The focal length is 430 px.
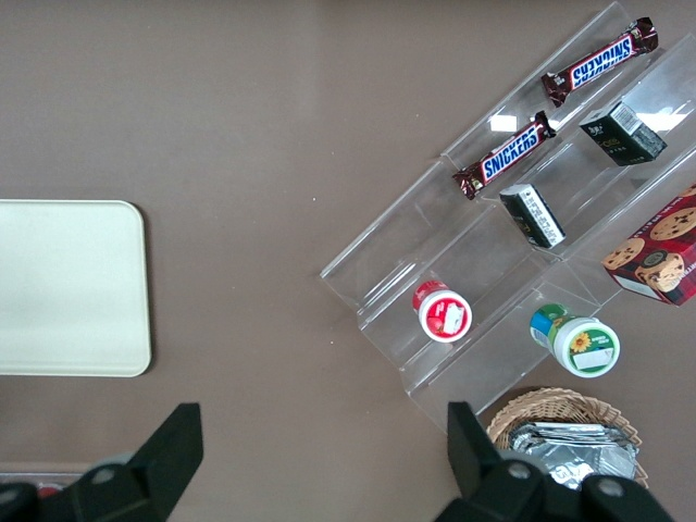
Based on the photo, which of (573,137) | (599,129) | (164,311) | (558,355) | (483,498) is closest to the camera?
(483,498)

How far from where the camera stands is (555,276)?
511mm

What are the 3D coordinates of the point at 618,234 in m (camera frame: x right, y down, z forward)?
(0.319, -0.028, 0.526)

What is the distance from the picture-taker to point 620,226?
528 millimetres

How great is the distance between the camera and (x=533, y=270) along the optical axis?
1.965 feet

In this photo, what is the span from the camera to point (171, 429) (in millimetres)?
121

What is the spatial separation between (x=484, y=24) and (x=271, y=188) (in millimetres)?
354

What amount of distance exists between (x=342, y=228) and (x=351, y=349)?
0.177m

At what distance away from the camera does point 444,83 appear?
0.575 meters

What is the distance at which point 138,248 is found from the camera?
61.4 centimetres

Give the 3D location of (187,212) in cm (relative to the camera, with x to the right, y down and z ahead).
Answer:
(-23.5, -6.4, 60.9)

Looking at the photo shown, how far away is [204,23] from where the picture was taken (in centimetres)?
57.2

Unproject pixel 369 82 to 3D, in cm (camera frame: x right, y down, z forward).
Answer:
(1.9, -23.5, 57.7)

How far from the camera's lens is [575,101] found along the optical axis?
53.6 centimetres

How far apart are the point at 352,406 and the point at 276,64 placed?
49.4 cm

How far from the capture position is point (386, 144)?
588 millimetres

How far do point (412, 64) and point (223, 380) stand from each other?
520 mm

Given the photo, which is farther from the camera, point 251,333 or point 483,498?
point 251,333

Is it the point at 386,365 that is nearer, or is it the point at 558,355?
the point at 558,355

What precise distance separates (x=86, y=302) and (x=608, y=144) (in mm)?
706

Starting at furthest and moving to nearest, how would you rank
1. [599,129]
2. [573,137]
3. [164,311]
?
1. [164,311]
2. [573,137]
3. [599,129]

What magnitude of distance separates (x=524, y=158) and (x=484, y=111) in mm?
87
